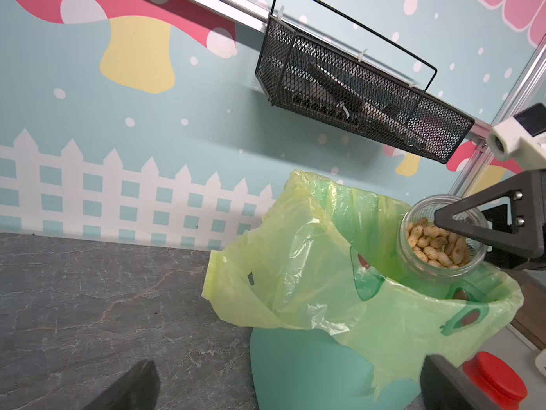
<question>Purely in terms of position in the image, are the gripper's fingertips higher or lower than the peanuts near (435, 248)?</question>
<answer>In the image, the gripper's fingertips appear lower than the peanuts near (435, 248).</answer>
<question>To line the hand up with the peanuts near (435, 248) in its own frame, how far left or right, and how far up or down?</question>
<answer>The gripper should go 15.6 centimetres to the right and 5.4 centimetres down.</answer>
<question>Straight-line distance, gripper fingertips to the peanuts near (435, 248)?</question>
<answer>It measures 24.0 centimetres.</answer>
